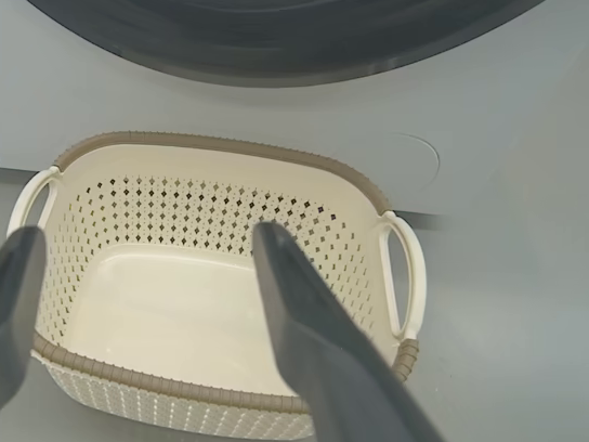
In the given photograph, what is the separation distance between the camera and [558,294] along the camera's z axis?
63.3 centimetres

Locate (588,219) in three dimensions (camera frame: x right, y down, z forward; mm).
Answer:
(327, -4, 717)

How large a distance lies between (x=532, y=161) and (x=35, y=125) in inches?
23.95

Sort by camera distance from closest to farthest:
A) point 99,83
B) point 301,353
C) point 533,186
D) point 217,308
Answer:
point 301,353 < point 99,83 < point 217,308 < point 533,186

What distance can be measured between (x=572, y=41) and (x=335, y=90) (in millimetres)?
173

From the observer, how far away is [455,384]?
53.6 centimetres

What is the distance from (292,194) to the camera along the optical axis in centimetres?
49.3

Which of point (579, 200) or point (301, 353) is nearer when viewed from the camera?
point (301, 353)

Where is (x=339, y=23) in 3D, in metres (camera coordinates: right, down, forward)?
(0.030, -0.135, 0.377)

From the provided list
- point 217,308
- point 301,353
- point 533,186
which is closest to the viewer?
point 301,353

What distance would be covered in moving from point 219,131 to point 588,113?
1.944 ft

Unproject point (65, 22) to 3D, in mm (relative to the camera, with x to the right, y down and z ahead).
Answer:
(-165, -148, 360)

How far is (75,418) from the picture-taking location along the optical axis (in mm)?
421

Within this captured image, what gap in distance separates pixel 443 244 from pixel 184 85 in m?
0.339

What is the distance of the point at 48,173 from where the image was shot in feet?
1.235

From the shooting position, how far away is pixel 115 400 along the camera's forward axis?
35.3 centimetres

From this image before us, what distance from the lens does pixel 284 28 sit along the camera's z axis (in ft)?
1.235

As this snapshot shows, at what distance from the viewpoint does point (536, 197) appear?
0.721 meters

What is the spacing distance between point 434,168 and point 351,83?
13.7 cm

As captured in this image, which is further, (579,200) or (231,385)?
(579,200)

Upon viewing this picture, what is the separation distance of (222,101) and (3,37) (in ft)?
0.652

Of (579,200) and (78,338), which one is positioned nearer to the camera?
(78,338)

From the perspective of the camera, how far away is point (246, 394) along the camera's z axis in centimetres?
32.5
